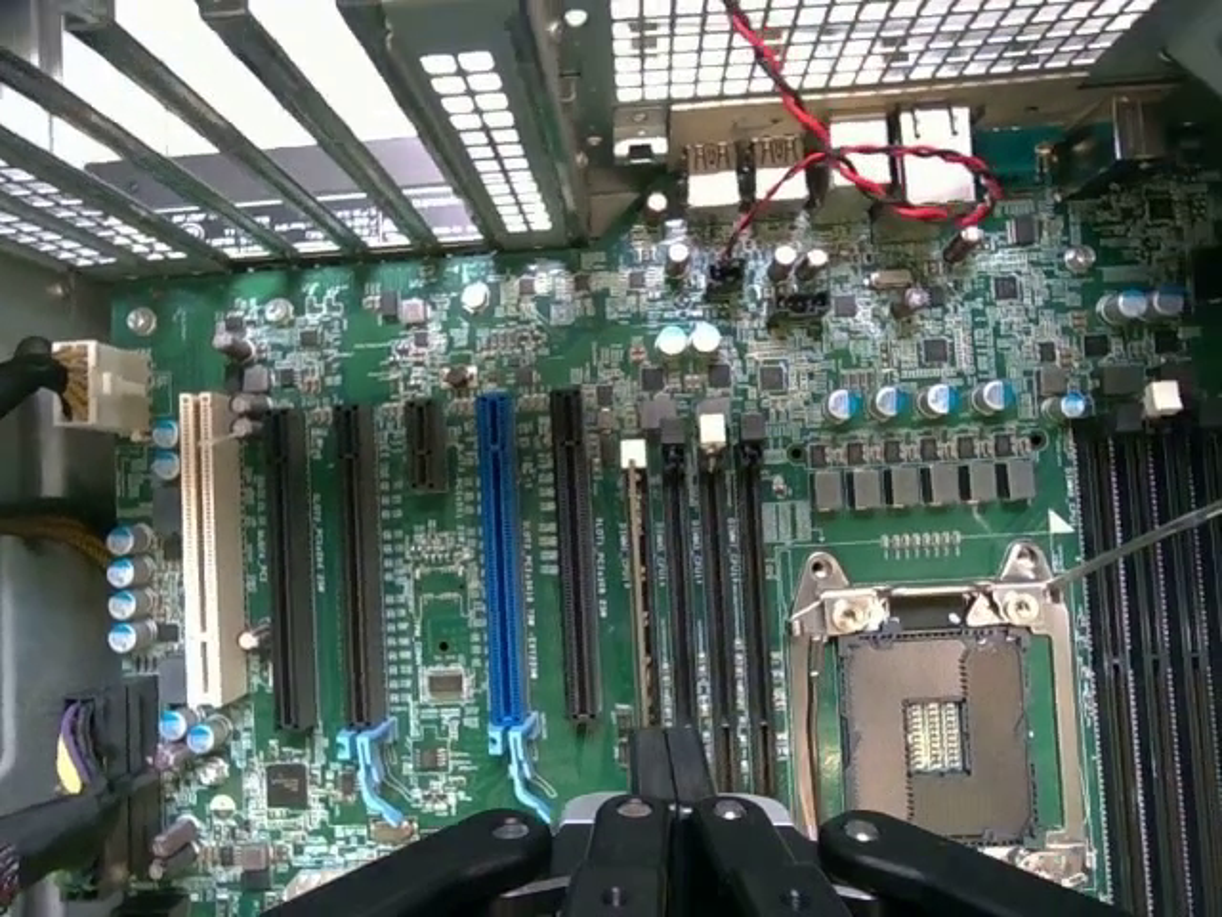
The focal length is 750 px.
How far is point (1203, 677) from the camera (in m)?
0.20
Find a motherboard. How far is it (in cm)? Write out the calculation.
Location: (493, 514)
Edges: (153, 543), (1081, 525)
Apparent size = √((1081 − 153)² + (543 − 525)²) = 928 px
Physical size ≈ 26.4 cm
Depth = focal length × physical size / apparent size = 750 × 26.4 / 928 = 21.3 cm
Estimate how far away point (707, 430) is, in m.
0.19
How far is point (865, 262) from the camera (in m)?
0.21
